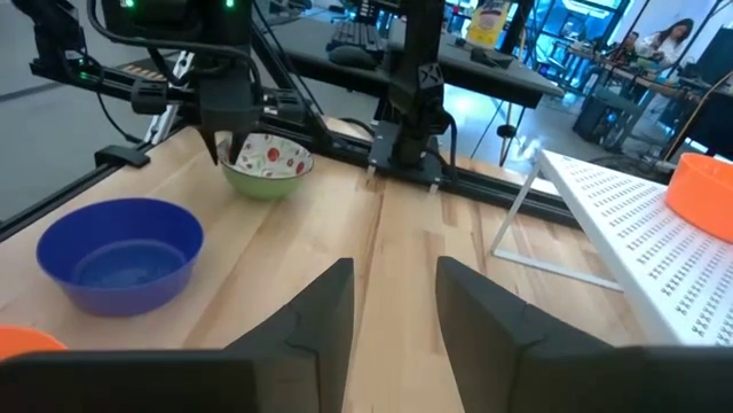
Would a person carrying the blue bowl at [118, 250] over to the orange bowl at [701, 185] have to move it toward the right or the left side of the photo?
right
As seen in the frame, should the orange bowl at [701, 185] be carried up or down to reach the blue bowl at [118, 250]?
down
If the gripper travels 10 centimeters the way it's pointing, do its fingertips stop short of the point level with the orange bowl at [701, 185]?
yes
